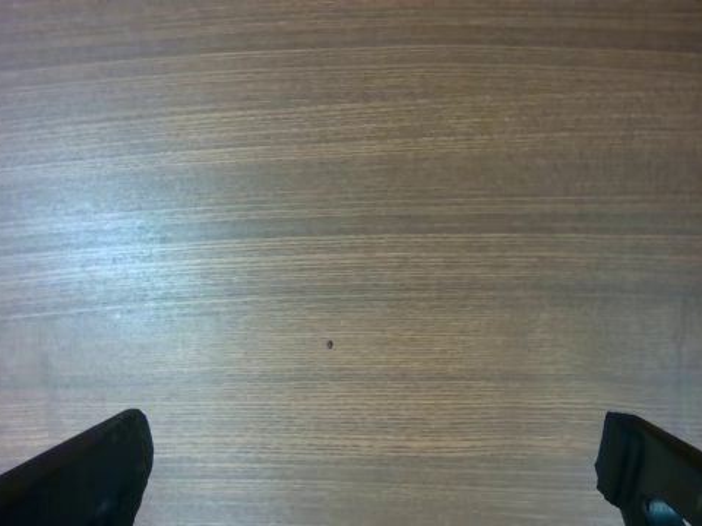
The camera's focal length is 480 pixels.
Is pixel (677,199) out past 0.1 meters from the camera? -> Yes.
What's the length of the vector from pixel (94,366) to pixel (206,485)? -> 0.118 meters.
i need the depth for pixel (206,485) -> 0.339 meters.
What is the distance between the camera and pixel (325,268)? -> 0.332 meters.
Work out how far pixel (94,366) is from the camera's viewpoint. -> 0.353 meters.
